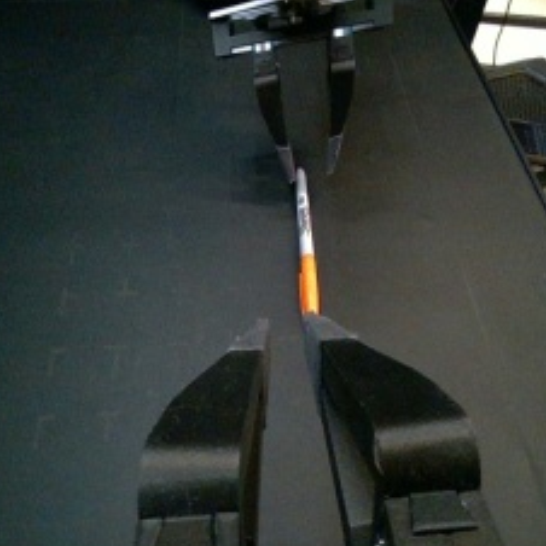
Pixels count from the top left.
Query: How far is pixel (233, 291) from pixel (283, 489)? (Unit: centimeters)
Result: Approximately 12.9 centimeters
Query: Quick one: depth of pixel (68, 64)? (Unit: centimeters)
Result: Approximately 46.1 centimeters
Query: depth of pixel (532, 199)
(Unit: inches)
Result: Approximately 15.2 inches
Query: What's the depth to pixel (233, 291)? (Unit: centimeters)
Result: Approximately 33.0 centimeters
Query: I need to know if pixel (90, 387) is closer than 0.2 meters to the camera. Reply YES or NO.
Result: NO
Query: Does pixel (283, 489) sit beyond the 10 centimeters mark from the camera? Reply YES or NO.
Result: YES
